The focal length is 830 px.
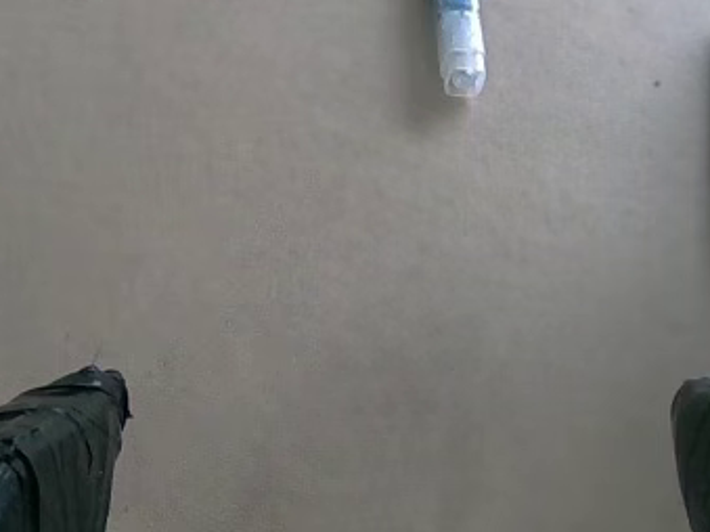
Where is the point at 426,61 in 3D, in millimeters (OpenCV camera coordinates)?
(17, -50, 210)

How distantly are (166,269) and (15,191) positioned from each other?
1.40 inches

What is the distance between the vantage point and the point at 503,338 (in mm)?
168

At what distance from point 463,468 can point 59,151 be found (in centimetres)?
10.5

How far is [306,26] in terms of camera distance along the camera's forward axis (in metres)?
0.210

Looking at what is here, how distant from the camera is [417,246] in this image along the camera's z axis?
0.583 ft

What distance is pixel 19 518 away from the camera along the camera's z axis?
0.066 meters

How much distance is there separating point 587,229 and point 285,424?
8.4 cm

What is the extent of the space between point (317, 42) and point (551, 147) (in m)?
0.062

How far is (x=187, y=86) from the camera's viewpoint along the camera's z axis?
19.1 centimetres

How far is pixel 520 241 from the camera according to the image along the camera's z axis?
7.23 inches

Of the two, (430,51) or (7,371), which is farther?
(430,51)

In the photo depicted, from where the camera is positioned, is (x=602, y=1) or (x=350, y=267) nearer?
(x=350, y=267)

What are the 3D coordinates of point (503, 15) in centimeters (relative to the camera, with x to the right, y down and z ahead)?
(3.9, -6.5, 22.5)

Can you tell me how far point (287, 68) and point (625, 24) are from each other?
9.5cm

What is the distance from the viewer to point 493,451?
153 mm

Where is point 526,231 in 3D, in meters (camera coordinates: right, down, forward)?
(0.038, -0.007, 0.186)

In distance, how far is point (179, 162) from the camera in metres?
0.178

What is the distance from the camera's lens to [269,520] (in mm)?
138

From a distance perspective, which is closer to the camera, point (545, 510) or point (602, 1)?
point (545, 510)

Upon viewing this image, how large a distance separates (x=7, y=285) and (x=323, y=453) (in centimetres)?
6.7
